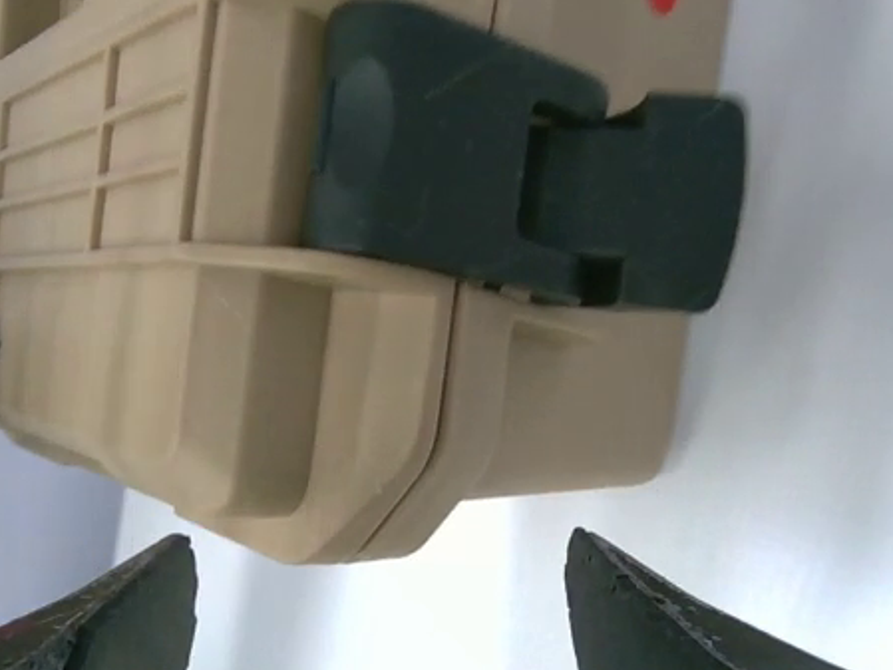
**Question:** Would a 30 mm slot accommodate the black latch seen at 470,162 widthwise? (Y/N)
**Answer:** N

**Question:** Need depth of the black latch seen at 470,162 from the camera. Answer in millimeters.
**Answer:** 160 mm

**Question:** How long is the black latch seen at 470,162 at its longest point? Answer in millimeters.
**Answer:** 94 mm

